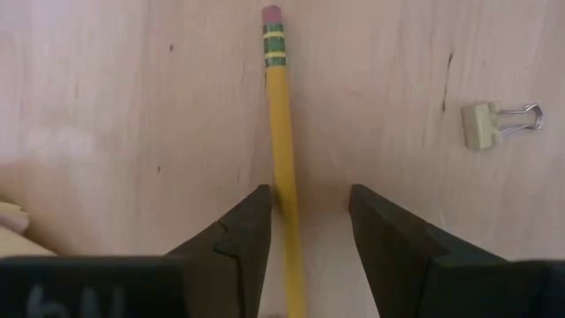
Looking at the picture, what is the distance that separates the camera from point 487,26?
0.096 metres

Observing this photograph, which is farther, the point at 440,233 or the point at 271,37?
the point at 271,37

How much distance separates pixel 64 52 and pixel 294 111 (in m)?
0.090

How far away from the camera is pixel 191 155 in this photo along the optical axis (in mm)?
110

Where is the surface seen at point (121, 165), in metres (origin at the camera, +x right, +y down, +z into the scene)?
(-0.062, 0.003, 0.112)

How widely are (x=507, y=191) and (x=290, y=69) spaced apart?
0.089 m

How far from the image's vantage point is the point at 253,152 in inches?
4.23

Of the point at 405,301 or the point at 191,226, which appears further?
the point at 191,226

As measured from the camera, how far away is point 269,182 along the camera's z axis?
10.8 cm

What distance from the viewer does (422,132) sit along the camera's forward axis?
0.334 ft

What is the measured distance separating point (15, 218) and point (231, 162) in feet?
0.301

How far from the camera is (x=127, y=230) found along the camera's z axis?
116mm

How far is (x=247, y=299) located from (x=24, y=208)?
10.8cm

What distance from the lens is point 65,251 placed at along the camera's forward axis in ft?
0.389

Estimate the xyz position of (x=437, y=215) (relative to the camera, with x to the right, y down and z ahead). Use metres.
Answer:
(0.057, 0.020, 0.105)

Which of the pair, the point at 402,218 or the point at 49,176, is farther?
the point at 49,176

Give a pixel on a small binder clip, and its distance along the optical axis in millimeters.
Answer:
(494, 122), 99 millimeters

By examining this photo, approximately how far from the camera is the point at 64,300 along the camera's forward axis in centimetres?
3.7

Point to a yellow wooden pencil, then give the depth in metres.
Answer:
(280, 115), 0.100 metres
